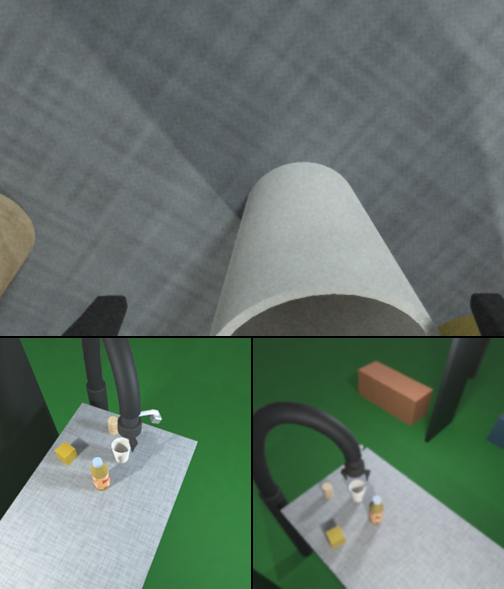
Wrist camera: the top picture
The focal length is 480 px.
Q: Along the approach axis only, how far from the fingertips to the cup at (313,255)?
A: ~1.6 cm
